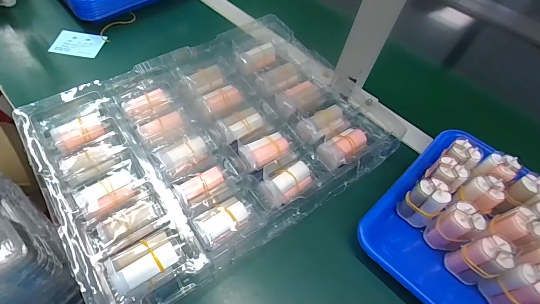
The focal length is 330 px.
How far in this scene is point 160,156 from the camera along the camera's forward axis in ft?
1.31

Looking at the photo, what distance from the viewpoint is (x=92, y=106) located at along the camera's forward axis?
416mm

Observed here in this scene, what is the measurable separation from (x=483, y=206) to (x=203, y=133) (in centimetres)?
34.0

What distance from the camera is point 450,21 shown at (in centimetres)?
126.8

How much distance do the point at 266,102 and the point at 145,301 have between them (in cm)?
29.7

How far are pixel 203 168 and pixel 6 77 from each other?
374 millimetres

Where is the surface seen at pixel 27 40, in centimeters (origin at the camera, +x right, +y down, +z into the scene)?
(-42.9, -19.7, 53.5)

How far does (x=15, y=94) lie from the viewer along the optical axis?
467 mm

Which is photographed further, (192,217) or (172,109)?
(172,109)

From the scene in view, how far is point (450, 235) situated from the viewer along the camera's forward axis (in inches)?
15.01

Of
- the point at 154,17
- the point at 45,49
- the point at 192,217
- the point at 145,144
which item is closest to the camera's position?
the point at 192,217

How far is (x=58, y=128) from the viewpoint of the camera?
0.39m

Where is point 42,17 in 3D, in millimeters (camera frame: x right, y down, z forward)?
(-434, -257, 580)

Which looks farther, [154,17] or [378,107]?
[154,17]

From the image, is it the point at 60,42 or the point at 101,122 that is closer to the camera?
the point at 101,122

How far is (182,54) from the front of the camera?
47.5 cm

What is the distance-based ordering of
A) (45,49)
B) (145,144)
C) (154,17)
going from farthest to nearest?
(154,17) > (45,49) > (145,144)

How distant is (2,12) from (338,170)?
67.5 cm

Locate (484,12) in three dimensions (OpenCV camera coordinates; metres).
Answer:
(0.596, -0.392, 0.997)

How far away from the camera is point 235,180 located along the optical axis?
0.39 m

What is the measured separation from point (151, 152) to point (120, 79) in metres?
0.12

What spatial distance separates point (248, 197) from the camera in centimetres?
38.3

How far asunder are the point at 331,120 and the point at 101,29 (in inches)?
17.62
